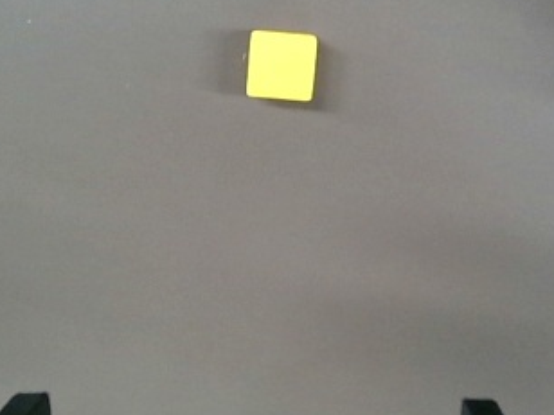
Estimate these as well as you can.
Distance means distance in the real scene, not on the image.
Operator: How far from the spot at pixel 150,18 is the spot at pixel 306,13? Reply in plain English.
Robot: The 3D distance between the spot at pixel 306,13 and the spot at pixel 150,18 comes to 12.6 cm.
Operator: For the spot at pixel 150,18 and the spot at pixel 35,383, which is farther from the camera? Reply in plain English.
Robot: Between the spot at pixel 35,383 and the spot at pixel 150,18, the one that lies farther from the camera is the spot at pixel 35,383.
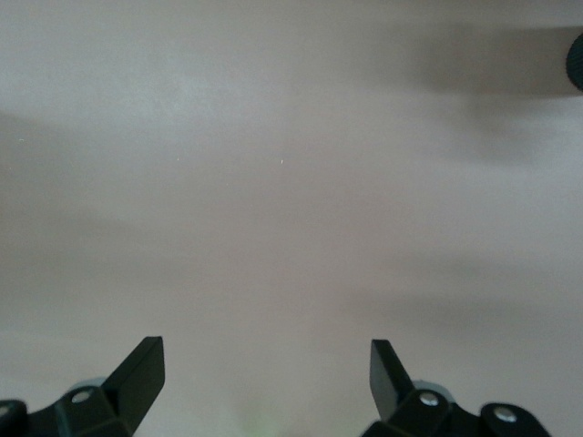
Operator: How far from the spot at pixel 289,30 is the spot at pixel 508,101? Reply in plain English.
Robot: The 3D distance between the spot at pixel 508,101 and the spot at pixel 289,30 comes to 35.1 cm.
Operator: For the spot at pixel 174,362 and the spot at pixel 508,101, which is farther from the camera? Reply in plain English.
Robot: Between the spot at pixel 508,101 and the spot at pixel 174,362, the one that lies farther from the camera is the spot at pixel 174,362.
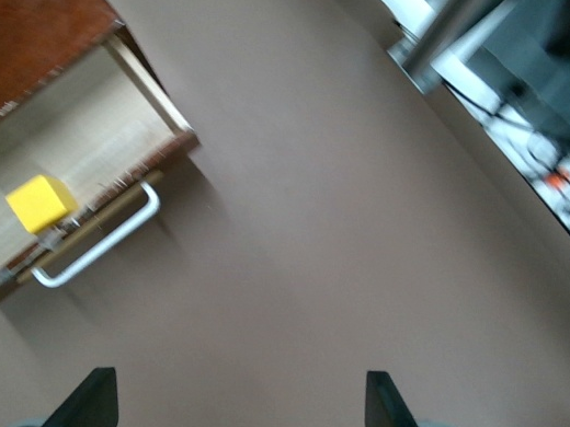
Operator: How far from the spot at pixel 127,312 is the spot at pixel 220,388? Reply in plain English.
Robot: The 3D distance between the spot at pixel 220,388 and the spot at pixel 127,312 comes to 17.8 cm.
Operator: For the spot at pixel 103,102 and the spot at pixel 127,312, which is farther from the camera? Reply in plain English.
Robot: Between the spot at pixel 127,312 and the spot at pixel 103,102, the one that lies farther from the camera is the spot at pixel 127,312.
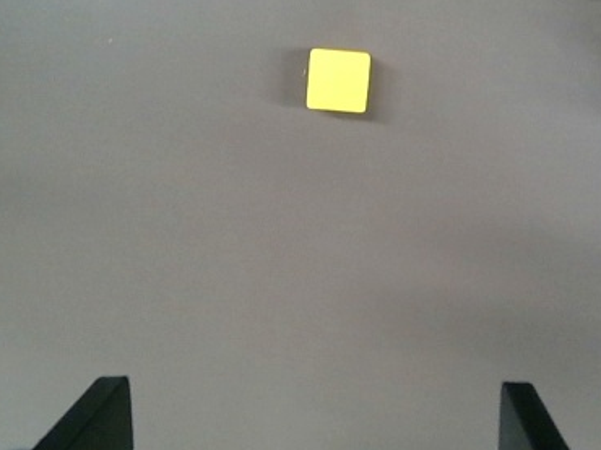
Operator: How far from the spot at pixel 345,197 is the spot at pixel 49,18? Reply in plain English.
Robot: The 3D distance between the spot at pixel 49,18 and the spot at pixel 345,197 comes to 30.7 cm.
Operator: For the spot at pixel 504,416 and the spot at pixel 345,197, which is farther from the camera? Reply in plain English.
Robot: Between the spot at pixel 345,197 and the spot at pixel 504,416, the one that lies farther from the camera is the spot at pixel 345,197.
